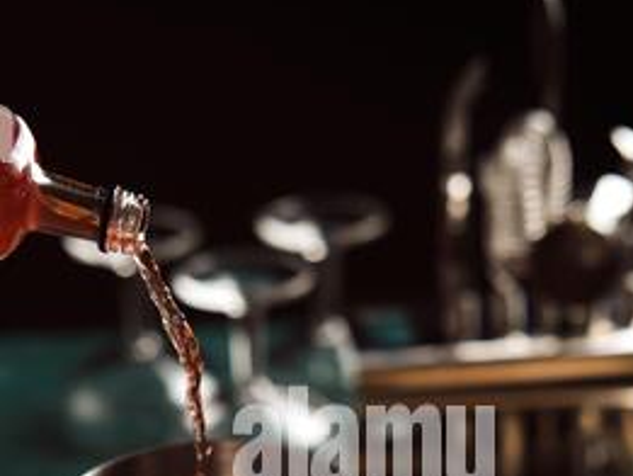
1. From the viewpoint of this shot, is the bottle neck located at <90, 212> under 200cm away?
yes
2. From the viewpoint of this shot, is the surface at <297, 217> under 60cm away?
no
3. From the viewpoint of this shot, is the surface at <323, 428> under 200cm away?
yes
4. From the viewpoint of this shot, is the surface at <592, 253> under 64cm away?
no
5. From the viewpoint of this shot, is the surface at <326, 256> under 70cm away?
no
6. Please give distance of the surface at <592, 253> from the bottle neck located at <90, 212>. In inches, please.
They're about 15.5in apart.
